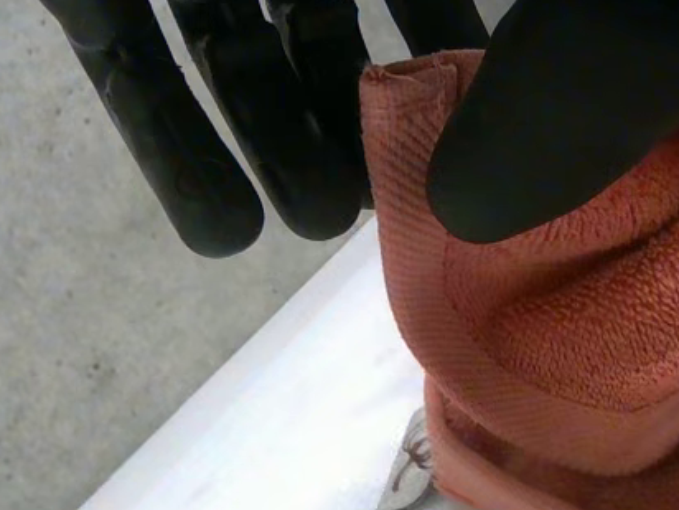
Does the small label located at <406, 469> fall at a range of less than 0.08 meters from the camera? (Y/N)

N

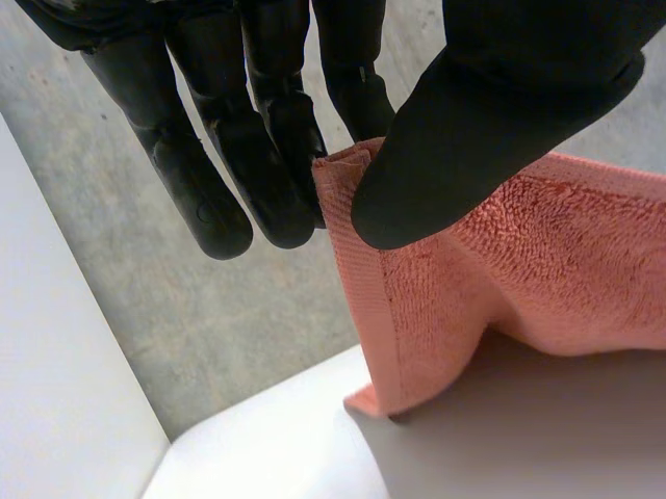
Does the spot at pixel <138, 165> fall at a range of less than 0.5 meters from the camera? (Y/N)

N

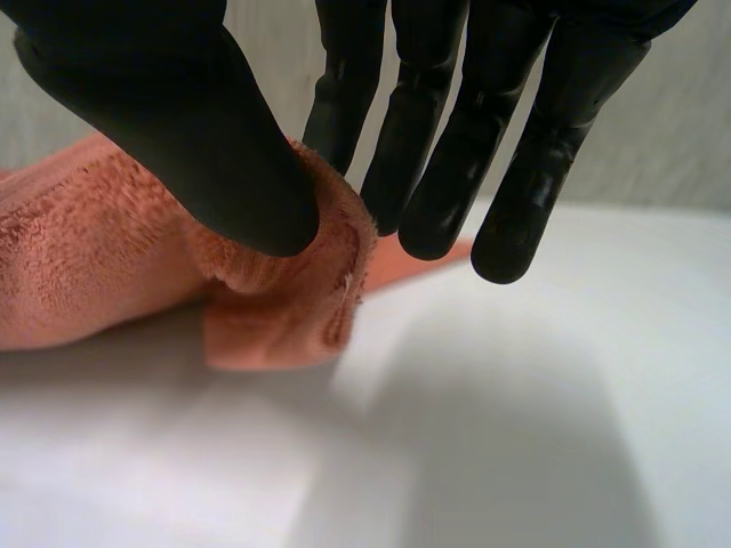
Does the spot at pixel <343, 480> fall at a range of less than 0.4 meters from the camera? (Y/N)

Y

